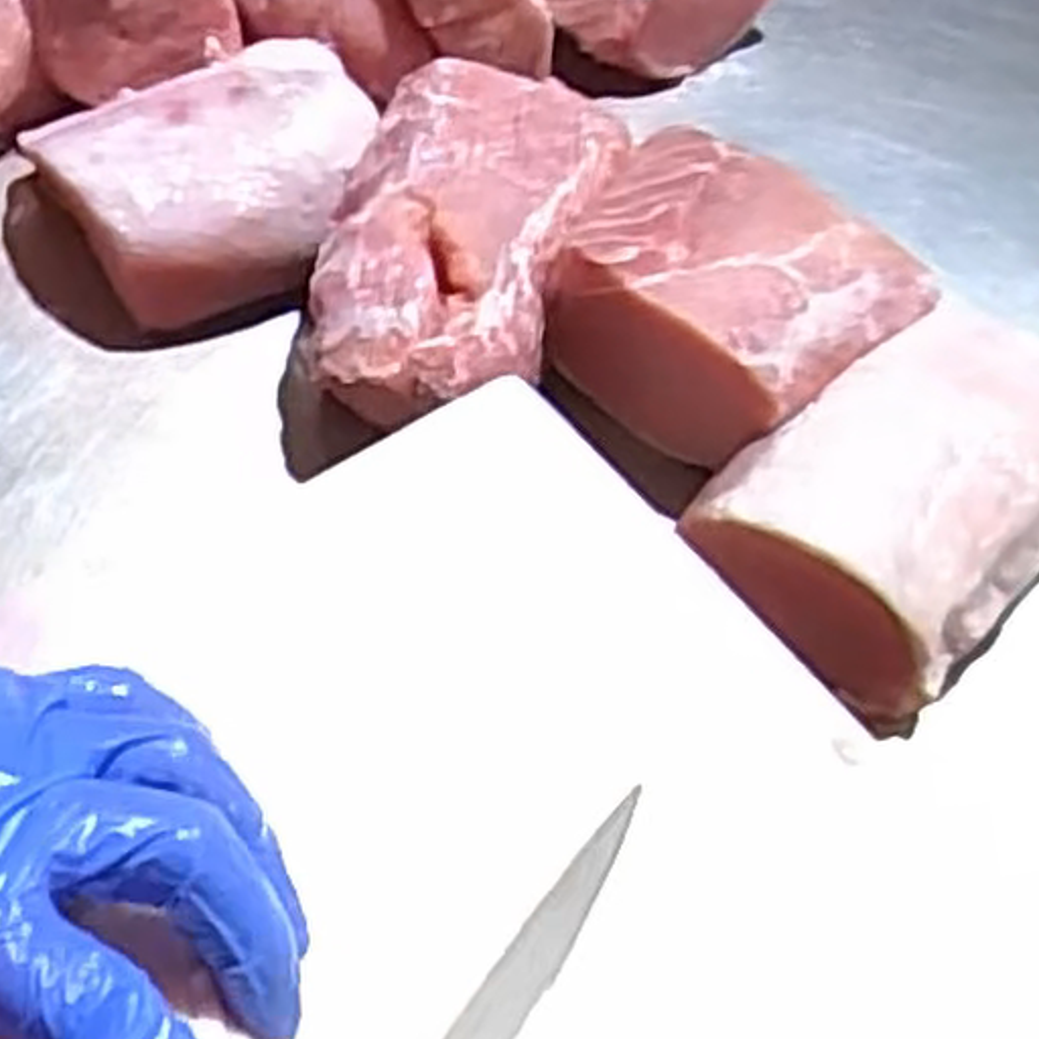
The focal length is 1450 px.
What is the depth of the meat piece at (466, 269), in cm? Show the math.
Opposite edges: (522, 77), (381, 432)
Actual size ≈ 17.1 cm
Apparent size = sqrt((522 - 381)^2 + (432 - 77)^2) = 382 px
Distance from the camera = focal length * actual size / apparent size = 1450 * 17.1 / 382 = 64.9 cm
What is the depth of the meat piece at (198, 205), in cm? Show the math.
Opposite edges: (75, 225), (378, 108)
Actual size ≈ 15.1 cm
Apparent size = sqrt((378 - 75)^2 + (225 - 108)^2) = 325 px
Distance from the camera = focal length * actual size / apparent size = 1450 * 15.1 / 325 = 67.4 cm
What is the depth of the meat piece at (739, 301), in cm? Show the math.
Opposite edges: (584, 209), (826, 388)
Actual size ≈ 13.3 cm
Apparent size = sqrt((826 - 584)^2 + (388 - 209)^2) = 301 px
Distance from the camera = focal length * actual size / apparent size = 1450 * 13.3 / 301 = 64.1 cm
